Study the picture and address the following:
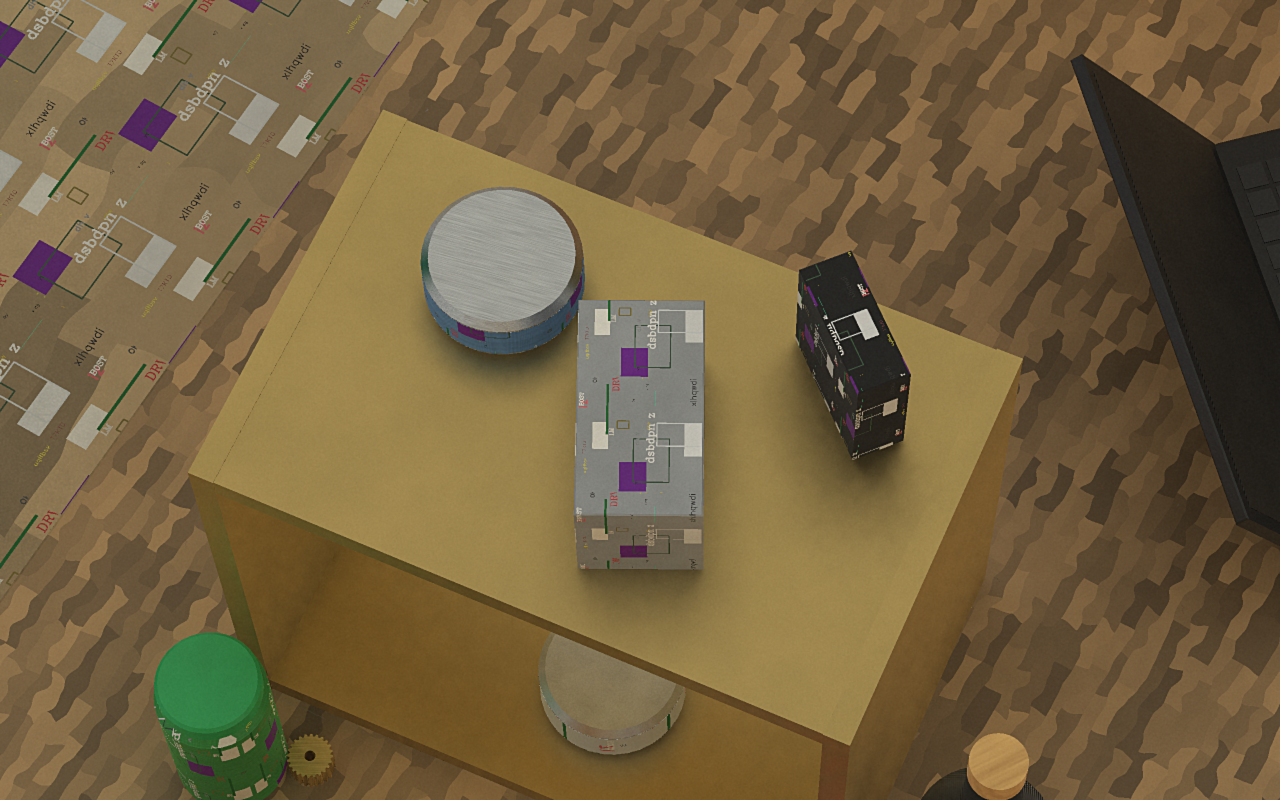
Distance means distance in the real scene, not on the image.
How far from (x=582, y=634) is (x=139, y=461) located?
0.472m

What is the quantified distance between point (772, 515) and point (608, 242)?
17.9 centimetres

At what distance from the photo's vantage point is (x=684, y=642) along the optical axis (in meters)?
1.971

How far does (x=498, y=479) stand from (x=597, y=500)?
0.323 feet

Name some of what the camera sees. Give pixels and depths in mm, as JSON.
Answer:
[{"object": "gear", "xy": [304, 763], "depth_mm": 2249}, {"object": "jar", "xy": [220, 719], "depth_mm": 2140}]

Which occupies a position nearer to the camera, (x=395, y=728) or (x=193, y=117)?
(x=395, y=728)

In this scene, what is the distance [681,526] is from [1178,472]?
0.503 m

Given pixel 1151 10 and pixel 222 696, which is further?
pixel 1151 10

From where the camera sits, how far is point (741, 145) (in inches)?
95.83

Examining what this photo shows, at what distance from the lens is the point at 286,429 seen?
2024mm

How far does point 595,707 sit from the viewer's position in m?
2.226

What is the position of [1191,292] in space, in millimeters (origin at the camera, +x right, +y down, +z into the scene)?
(317, -62, 2236)

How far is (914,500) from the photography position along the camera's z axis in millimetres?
2001

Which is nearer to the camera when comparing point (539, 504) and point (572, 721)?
point (539, 504)

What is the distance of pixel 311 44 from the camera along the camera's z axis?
346.4 cm

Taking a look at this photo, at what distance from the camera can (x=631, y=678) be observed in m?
2.233

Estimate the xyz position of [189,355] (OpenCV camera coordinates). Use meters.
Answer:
(-0.275, -0.027, 2.379)

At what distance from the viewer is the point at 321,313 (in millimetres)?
2051
